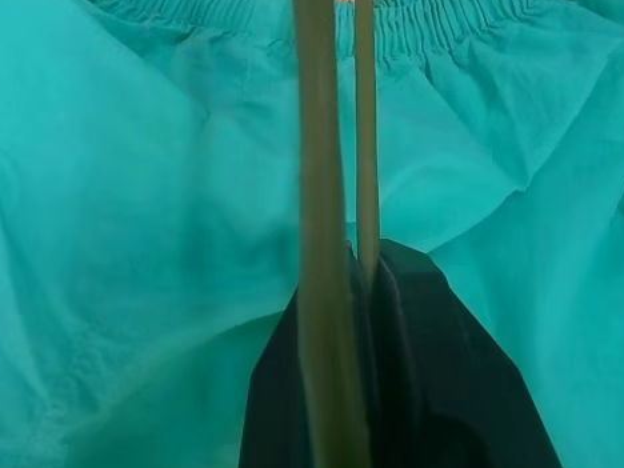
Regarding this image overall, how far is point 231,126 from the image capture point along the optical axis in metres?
0.150

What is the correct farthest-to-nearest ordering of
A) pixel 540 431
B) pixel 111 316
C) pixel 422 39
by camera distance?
1. pixel 422 39
2. pixel 111 316
3. pixel 540 431

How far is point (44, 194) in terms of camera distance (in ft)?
0.465

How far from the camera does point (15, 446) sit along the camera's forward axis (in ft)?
0.422

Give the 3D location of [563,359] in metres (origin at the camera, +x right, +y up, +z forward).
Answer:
(0.069, -0.034, 0.144)

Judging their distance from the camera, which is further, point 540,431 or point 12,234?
point 12,234

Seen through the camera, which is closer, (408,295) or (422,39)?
(408,295)

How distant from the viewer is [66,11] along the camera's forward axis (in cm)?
15.1

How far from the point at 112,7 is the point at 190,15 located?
1.08 inches

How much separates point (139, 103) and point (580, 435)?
0.150m

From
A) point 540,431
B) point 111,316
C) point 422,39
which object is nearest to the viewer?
point 540,431

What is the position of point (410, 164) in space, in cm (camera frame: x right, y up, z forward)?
(2.8, 2.0, 15.2)

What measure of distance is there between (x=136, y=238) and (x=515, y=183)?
11.4 cm

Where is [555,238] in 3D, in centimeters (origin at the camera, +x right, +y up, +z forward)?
(7.3, -0.1, 15.6)

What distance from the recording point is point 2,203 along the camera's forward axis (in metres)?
0.139

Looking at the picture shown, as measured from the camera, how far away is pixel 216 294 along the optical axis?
139mm

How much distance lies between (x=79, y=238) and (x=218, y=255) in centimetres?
3.8

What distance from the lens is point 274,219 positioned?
138 millimetres

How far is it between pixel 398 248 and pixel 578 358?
0.091 m

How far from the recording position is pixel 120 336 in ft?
0.443

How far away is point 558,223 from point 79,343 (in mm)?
139

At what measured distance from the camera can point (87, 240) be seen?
0.142m
